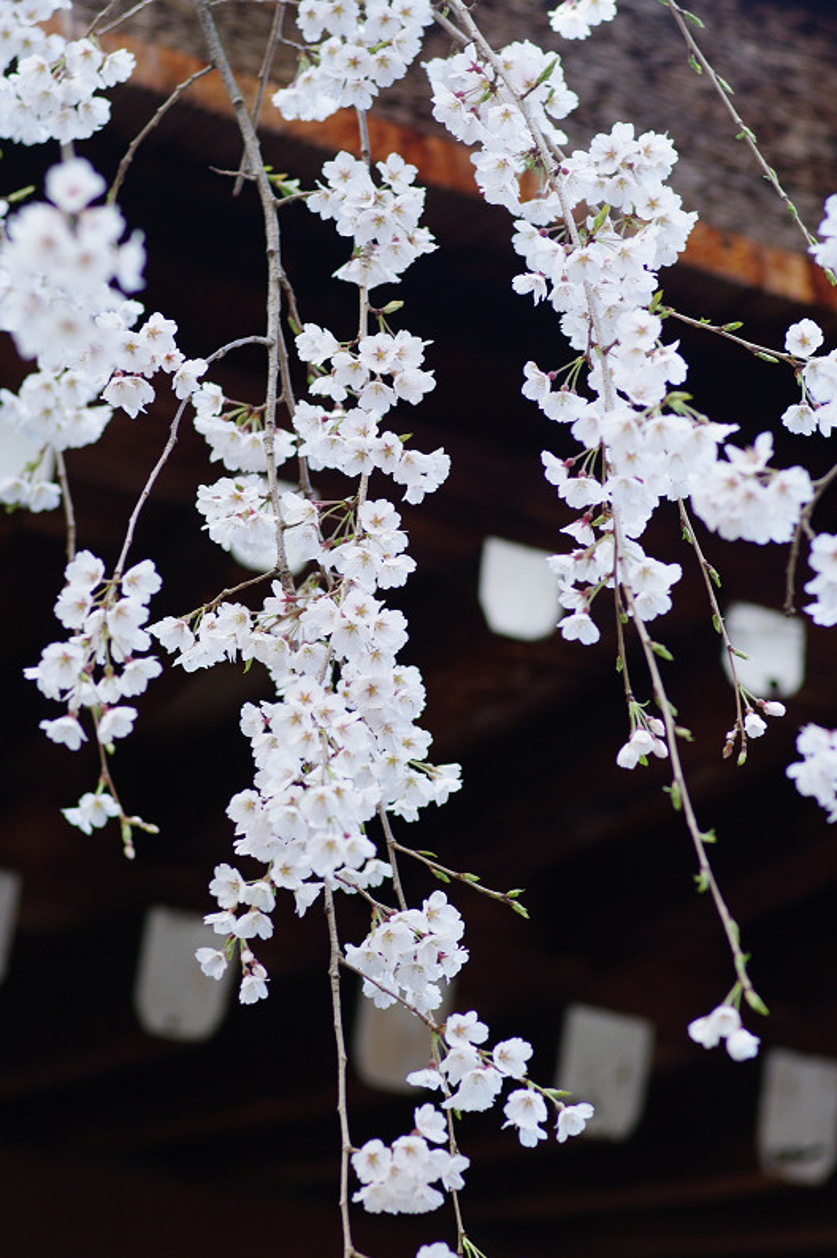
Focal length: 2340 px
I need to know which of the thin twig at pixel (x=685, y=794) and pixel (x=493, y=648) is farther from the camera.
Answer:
pixel (x=493, y=648)
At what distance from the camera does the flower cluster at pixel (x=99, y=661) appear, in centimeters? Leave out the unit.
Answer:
142.5
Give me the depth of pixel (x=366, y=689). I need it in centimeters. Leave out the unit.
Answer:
145.1
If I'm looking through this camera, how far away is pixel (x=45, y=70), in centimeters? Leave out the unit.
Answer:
151.0
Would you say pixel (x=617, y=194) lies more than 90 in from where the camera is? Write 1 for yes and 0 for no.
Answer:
0
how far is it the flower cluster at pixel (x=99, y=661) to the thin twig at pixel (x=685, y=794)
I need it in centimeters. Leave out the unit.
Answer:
37.1
